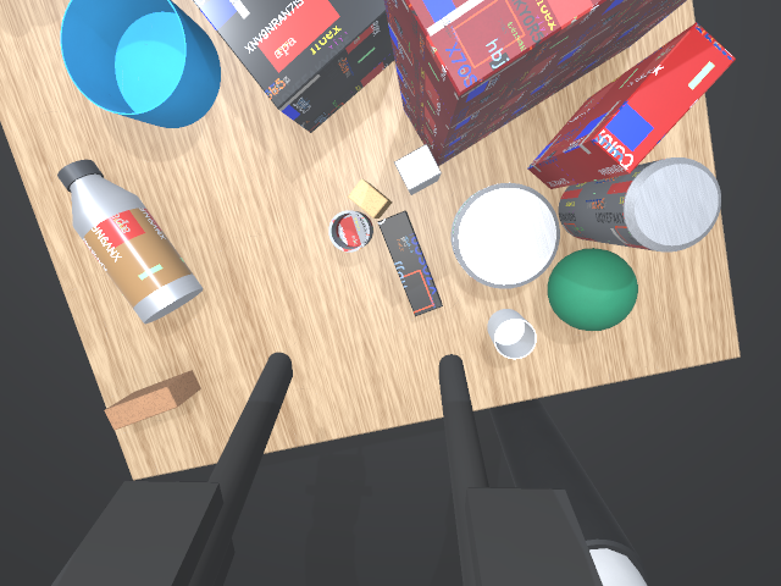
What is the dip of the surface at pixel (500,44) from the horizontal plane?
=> 0 degrees
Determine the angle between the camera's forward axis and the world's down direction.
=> 11 degrees
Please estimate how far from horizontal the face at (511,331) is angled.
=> 0 degrees
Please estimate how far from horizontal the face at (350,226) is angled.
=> 0 degrees
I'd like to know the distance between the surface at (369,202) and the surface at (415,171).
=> 2 inches
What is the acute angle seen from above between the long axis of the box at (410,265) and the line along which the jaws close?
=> 68 degrees
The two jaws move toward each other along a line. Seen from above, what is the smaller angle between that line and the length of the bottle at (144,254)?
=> 57 degrees
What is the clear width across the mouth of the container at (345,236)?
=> 1 inch
